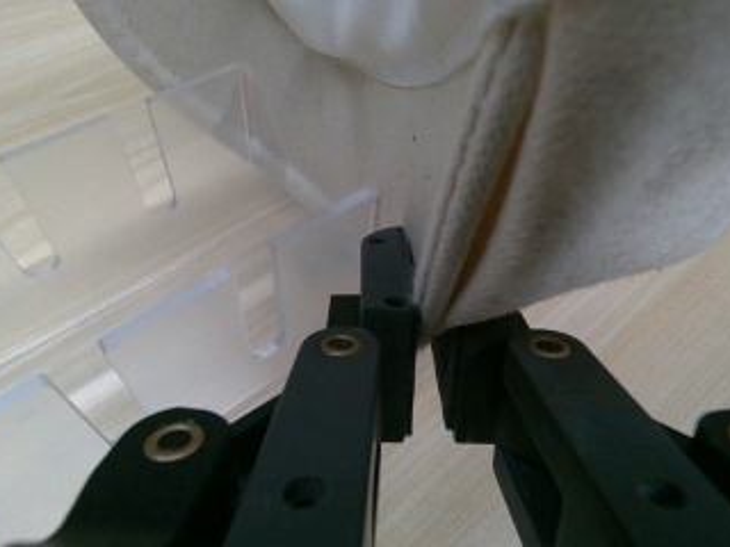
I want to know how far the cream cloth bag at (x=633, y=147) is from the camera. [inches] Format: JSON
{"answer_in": 2.4}

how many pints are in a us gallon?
there are 8 us pints in a us gallon.

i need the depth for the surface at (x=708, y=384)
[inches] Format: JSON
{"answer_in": 6.5}

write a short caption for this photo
a black gripper closing in on the edge of a cream cloth item.

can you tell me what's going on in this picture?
a black gripper is at the edge of some cream-coloured fabric, next to a clear plastic piece with slots in it, all over a pale wood-look surface.

